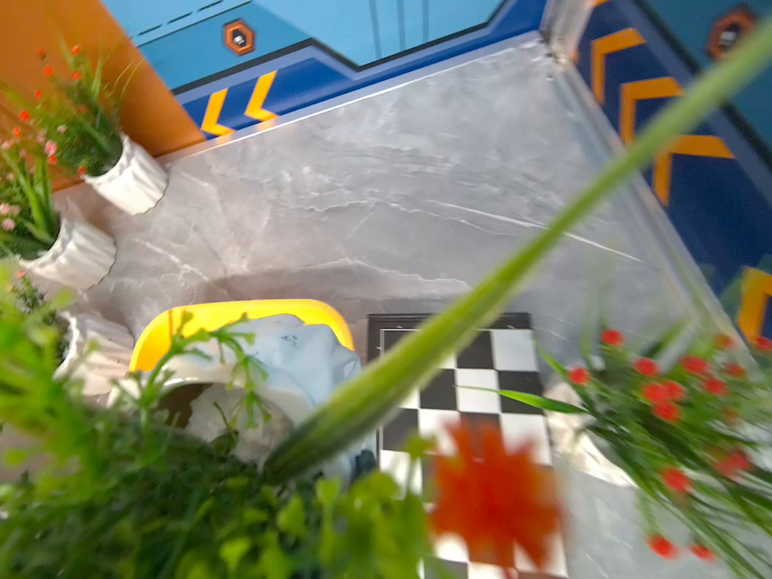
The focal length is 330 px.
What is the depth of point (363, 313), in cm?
39.6
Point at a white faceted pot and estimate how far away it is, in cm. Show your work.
Location: (131, 184)
Opposite edges: (109, 200), (150, 155)
Size in pixels = √((150 − 109)² + (200 − 155)²) = 61 px
Actual size ≈ 8.9 cm
Depth = focal length × actual size / size in pixels = 330 × 8.9 / 61 = 48.1 cm
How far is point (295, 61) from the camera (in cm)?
50.1
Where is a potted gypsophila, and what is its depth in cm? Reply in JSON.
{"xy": [70, 116], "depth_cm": 40.7}
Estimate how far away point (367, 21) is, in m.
0.47
